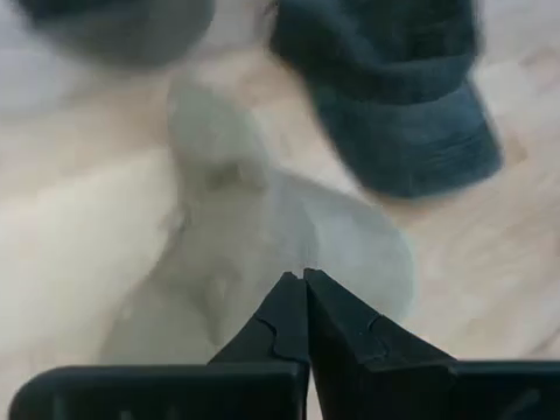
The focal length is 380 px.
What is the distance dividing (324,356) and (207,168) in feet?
0.530

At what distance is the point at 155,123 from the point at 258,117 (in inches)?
3.10

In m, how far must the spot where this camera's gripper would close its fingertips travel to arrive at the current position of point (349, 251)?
0.144

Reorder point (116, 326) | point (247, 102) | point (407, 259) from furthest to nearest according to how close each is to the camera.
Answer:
point (247, 102) → point (407, 259) → point (116, 326)

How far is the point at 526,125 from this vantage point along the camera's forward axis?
0.379 meters

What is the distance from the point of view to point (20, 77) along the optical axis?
254 mm

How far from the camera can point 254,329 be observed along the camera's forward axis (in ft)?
0.228

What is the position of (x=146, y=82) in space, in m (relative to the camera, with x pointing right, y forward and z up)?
(-0.100, 0.279, 0.096)

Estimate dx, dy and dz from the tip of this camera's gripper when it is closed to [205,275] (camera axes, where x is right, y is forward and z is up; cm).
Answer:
(-4.7, 9.7, -1.6)

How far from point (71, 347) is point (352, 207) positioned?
0.698 feet

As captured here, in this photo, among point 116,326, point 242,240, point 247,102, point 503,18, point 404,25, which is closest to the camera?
point 242,240

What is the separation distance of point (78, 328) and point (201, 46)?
0.739 ft

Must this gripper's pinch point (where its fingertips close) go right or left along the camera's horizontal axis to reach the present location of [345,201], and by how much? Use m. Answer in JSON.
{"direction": "right", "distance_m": 0.044}

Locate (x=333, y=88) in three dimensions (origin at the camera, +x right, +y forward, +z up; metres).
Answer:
(0.041, 0.299, 0.096)

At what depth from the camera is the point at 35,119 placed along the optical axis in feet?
0.828

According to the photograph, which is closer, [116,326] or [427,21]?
[116,326]

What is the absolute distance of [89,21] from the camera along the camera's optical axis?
0.900ft

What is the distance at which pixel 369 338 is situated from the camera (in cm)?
6.6

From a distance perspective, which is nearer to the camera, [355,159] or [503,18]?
[355,159]

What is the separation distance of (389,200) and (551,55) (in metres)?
0.265

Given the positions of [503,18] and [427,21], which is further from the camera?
[503,18]

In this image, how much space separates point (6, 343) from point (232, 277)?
15.4 cm

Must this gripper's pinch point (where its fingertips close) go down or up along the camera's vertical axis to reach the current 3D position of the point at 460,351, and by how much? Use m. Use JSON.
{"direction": "down", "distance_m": 0.094}

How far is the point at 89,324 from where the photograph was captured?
9.38 inches

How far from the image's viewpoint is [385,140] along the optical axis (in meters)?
0.298

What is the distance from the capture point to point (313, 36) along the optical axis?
0.285m

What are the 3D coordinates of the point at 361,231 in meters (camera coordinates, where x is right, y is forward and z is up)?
(0.055, 0.259, -0.015)
